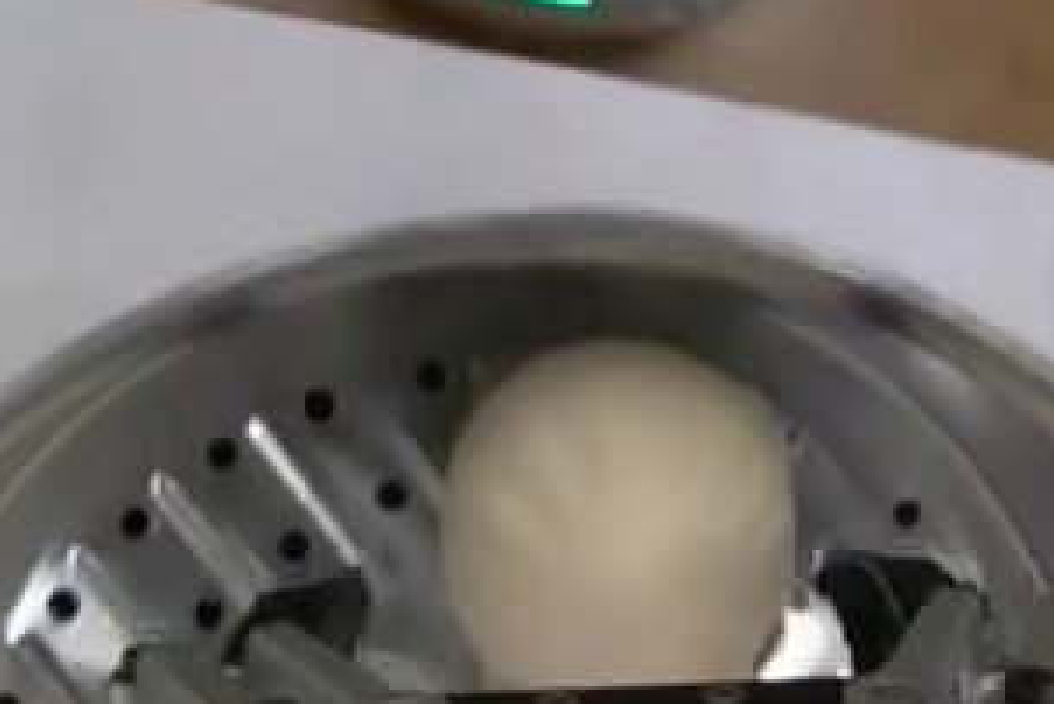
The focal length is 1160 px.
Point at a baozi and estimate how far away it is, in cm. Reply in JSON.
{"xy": [618, 495], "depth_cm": 21.1}
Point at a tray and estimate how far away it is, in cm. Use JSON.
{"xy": [40, 670], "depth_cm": 24.3}
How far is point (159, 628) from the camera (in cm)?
24.5
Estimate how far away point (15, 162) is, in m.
0.375
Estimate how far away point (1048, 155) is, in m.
1.220
